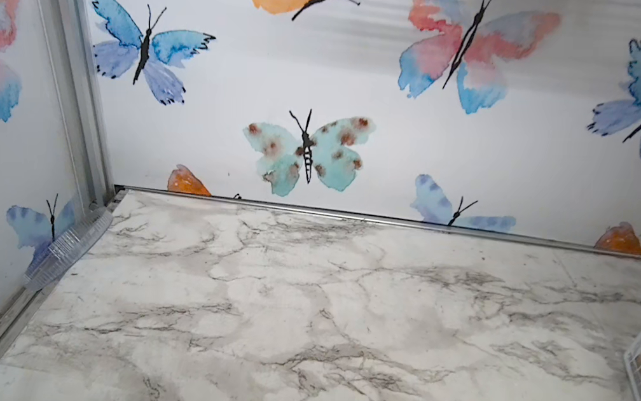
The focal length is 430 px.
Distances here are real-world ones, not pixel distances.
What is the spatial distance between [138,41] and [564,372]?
0.508 meters

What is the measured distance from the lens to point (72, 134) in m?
0.474

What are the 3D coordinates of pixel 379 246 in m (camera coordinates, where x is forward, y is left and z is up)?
(0.487, -0.063, -0.050)

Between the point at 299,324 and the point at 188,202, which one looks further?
the point at 188,202

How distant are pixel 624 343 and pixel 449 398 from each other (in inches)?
7.77

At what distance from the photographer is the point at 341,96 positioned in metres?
0.494

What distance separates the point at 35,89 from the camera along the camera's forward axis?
16.66 inches

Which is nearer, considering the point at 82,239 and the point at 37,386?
the point at 37,386

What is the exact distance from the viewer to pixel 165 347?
1.082 feet

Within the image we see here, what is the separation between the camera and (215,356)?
33.0 cm

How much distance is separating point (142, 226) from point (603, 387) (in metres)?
0.453

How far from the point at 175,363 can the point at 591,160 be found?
0.490 meters

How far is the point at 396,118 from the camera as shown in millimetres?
505

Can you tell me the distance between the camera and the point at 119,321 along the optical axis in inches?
13.51

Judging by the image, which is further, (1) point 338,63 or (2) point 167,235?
(1) point 338,63

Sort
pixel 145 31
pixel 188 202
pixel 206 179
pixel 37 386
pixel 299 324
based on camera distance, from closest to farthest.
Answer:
pixel 37 386 < pixel 299 324 < pixel 145 31 < pixel 188 202 < pixel 206 179

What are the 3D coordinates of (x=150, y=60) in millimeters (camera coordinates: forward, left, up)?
(471, 191, 144)

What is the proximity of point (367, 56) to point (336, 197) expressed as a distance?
162mm

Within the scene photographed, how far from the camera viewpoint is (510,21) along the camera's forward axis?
46.0 cm

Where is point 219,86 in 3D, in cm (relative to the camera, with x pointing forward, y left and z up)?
(48.5, 11.6, 11.8)

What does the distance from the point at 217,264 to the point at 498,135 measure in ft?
1.115

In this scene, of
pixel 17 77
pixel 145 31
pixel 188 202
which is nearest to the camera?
pixel 17 77

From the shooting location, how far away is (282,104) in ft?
1.631
